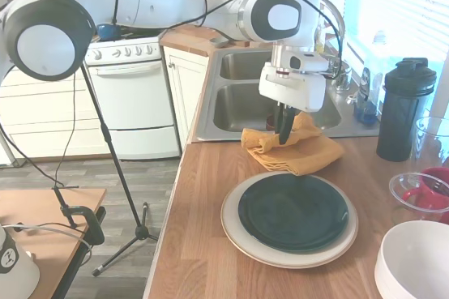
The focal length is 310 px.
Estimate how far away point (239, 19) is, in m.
0.615
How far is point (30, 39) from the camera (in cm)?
39.4
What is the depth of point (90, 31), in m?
0.448
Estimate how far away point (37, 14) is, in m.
0.395
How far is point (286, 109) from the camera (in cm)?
70.2
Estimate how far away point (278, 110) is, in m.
0.732
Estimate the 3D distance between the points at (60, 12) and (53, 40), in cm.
3.8
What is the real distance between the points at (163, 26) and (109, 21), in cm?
8.8
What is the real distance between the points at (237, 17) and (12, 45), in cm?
40.0
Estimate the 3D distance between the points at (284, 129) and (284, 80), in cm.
11.1
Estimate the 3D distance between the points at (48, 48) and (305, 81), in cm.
44.8
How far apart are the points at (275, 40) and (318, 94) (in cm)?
13.5
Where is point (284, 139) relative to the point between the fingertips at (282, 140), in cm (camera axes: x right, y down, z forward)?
0.2, -0.2, -0.9
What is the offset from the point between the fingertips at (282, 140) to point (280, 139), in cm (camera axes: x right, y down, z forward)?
-0.7, -0.2, -1.3
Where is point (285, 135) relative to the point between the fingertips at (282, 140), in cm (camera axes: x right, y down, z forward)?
0.4, -1.1, -1.4
